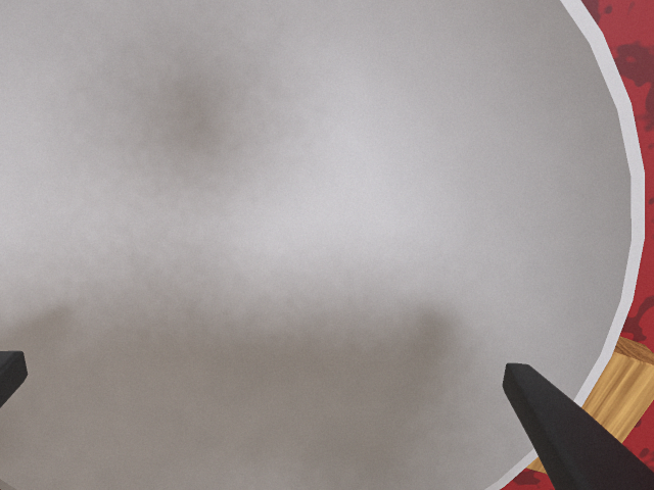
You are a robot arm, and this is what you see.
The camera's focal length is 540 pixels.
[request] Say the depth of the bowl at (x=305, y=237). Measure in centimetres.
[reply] 16.0 centimetres
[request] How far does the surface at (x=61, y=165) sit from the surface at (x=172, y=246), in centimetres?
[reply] 3.7 centimetres
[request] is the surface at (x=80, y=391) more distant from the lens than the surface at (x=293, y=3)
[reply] Yep
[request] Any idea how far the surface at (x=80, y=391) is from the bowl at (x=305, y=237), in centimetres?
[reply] 8.2 centimetres
